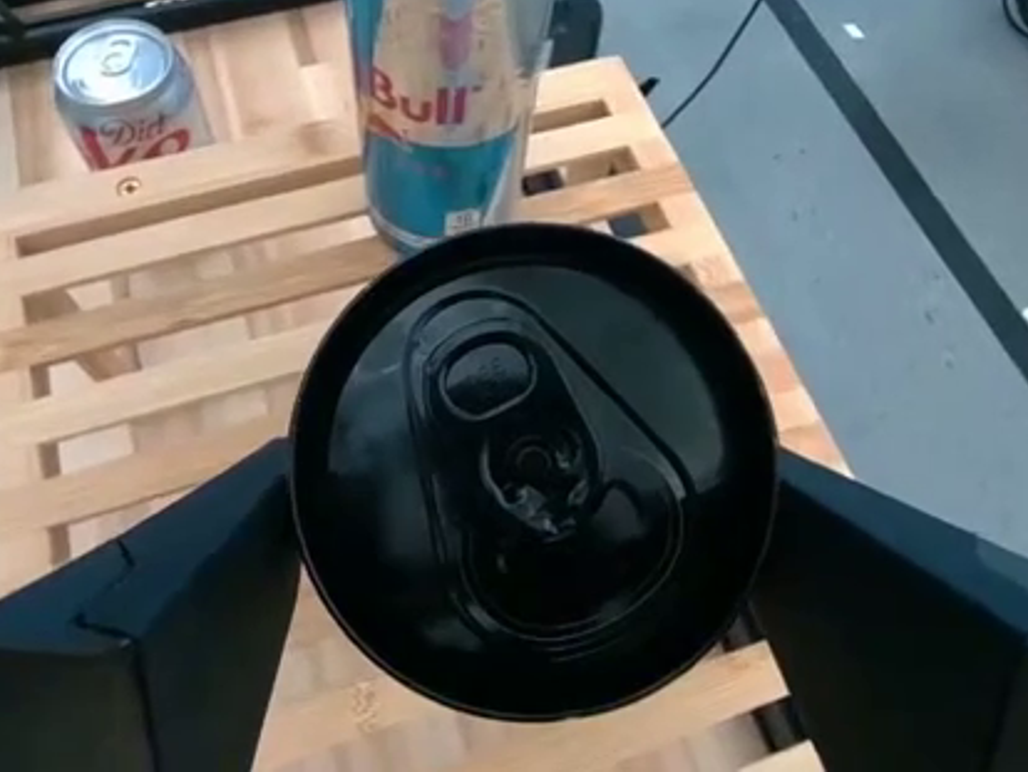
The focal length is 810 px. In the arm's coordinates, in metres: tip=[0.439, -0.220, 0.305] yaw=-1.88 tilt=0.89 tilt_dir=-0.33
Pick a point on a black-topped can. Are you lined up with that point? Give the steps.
Black-topped can: at (530, 462)
Where the gripper would land if lowered straight down: (528, 467)
Offset right in the image ≈ -0.002 m
Offset up in the image ≈ -0.005 m
Image right, in the arm's axes = (cos(yaw), sin(yaw)) = (cos(-1.88), sin(-1.88)) = (-0.304, -0.953)
Image up, in the arm's axes = (-sin(yaw), cos(yaw)) = (0.953, -0.304)
Move = offset right * image right + offset up * image up = -0.002 * (-0.304, -0.953) + (-0.005) * (0.953, -0.304) = (-0.004, 0.003) m
Goal = tip + move = (0.439, -0.220) + (-0.004, 0.003) = (0.435, -0.217) m
Length of the move = sqrt((-0.004)^2 + 0.003^2) = 0.005 m
Lined up (within 0.02 m)? 0.005 < 0.02, so yes
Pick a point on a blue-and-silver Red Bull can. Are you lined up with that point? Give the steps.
Blue-and-silver Red Bull can: at (455, 50)
Where the gripper would land if lowered straight down: (528, 467)
Offset right in the image ≈ -0.009 m
Offset up in the image ≈ 0.114 m
Image right, in the arm's axes = (cos(yaw), sin(yaw)) = (cos(-1.88), sin(-1.88)) = (-0.304, -0.953)
Image up, in the arm's axes = (-sin(yaw), cos(yaw)) = (0.953, -0.304)
Move = offset right * image right + offset up * image up = -0.009 * (-0.304, -0.953) + 0.114 * (0.953, -0.304) = (0.111, -0.026) m
Goal = tip + move = (0.439, -0.220) + (0.111, -0.026) = (0.550, -0.246) m
Length of the move = sqrt(0.111^2 + (-0.026)^2) = 0.114 m
Lined up (within 0.02 m)? 0.114 >= 0.02, so no
